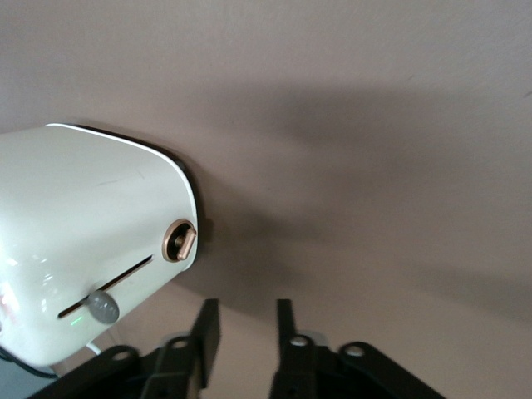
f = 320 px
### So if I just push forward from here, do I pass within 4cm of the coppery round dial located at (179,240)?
no

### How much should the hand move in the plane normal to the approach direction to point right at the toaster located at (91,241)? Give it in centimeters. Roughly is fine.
11cm to the left, 2cm up

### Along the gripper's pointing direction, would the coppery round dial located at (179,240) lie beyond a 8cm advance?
yes

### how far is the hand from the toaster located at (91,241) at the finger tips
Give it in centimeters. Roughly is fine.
12cm

